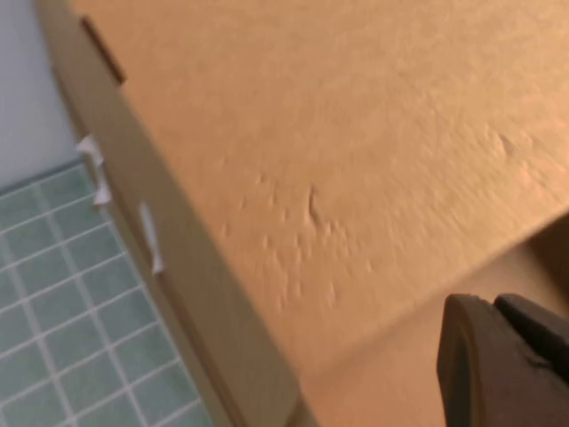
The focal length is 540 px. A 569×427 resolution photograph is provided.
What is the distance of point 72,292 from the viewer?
47.6 cm

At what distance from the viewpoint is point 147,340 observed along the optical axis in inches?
17.99

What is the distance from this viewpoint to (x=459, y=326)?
10.3 centimetres

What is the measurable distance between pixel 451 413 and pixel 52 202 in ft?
1.61

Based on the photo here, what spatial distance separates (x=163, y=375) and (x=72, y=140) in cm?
23.4

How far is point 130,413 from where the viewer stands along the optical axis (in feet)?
1.40

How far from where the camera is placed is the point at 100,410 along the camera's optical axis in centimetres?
42.6

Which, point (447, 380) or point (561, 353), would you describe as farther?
point (447, 380)

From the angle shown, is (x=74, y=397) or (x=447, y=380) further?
(x=74, y=397)

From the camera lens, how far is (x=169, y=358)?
45.0 centimetres

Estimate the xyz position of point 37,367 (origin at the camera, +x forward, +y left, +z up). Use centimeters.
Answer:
(44.0, 19.5, -11.9)

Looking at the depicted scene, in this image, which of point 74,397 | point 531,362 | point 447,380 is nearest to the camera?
point 531,362

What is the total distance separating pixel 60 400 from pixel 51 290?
0.10 meters

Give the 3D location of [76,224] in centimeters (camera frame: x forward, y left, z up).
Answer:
(51.2, 19.2, -0.3)

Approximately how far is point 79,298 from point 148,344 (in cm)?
7.6

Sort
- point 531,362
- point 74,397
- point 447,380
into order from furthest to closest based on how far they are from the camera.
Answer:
point 74,397 → point 447,380 → point 531,362

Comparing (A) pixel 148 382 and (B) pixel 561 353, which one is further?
(A) pixel 148 382

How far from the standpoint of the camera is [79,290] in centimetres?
47.7

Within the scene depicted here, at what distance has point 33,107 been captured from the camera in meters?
0.45

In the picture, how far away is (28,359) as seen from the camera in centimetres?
44.4

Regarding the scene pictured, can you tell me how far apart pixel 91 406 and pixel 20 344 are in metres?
0.08

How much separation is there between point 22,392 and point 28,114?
0.738ft

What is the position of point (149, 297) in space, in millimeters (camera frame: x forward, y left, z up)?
(477, 114, -68)
